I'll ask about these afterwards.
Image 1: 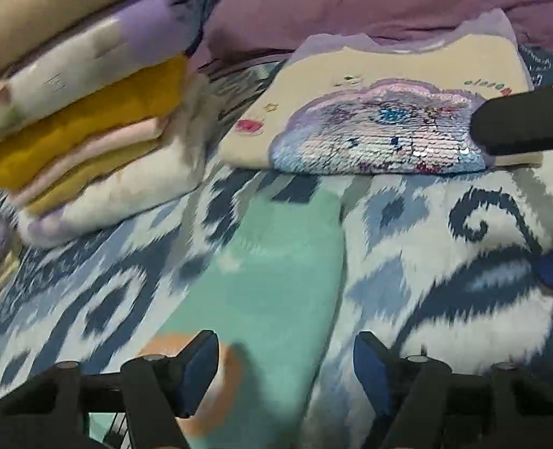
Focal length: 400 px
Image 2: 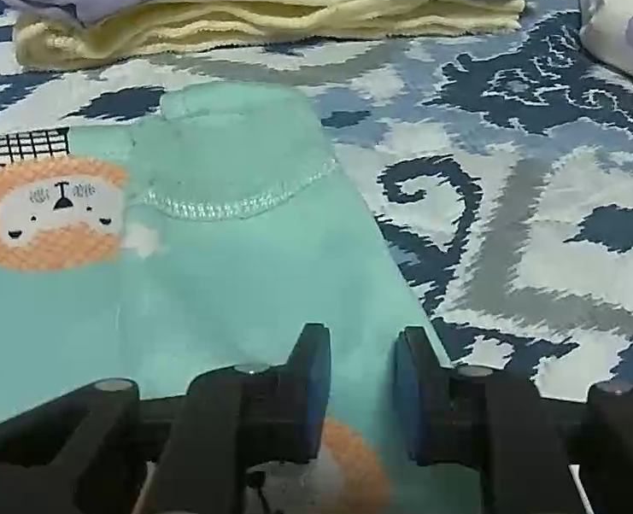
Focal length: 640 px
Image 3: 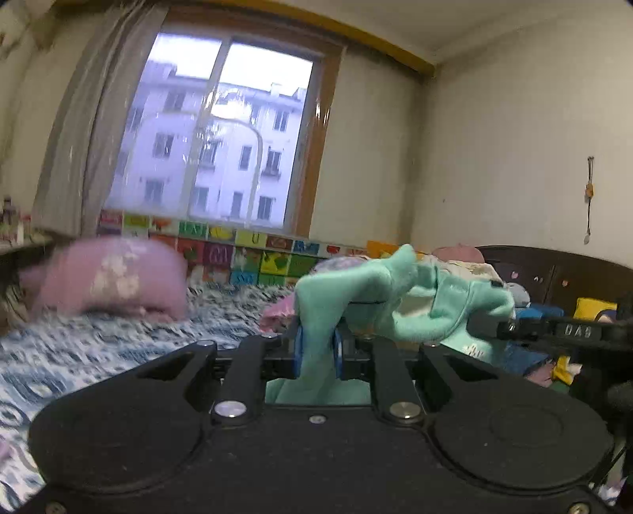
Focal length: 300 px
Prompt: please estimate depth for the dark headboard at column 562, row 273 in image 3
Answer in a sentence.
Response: The camera is separated from the dark headboard at column 562, row 273 in image 3 by 91 cm.

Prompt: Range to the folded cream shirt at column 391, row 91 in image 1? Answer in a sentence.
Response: The estimated depth of the folded cream shirt at column 391, row 91 in image 1 from the camera is 25 cm.

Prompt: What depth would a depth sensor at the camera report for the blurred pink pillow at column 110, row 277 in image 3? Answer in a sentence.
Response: The blurred pink pillow at column 110, row 277 in image 3 has a depth from the camera of 97 cm.

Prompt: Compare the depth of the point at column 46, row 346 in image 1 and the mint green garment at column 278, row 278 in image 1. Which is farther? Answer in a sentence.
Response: Between the point at column 46, row 346 in image 1 and the mint green garment at column 278, row 278 in image 1, the object deeper in the scene is the point at column 46, row 346 in image 1.

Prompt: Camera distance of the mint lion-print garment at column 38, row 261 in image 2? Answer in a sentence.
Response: From where the picture was taken, the mint lion-print garment at column 38, row 261 in image 2 is about 18 cm away.

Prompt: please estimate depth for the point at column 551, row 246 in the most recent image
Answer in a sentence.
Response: The distance from the camera to the point at column 551, row 246 in the most recent image comes out to 103 cm.

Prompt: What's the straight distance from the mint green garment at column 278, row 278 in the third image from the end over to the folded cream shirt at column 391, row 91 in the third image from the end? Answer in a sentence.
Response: distance from the mint green garment at column 278, row 278 in the third image from the end to the folded cream shirt at column 391, row 91 in the third image from the end is roughly 15 cm

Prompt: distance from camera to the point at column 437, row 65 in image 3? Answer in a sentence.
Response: The point at column 437, row 65 in image 3 lies at roughly 184 cm from the camera.

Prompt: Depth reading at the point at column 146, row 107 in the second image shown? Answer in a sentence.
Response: The point at column 146, row 107 in the second image shown has a depth from the camera of 24 cm.

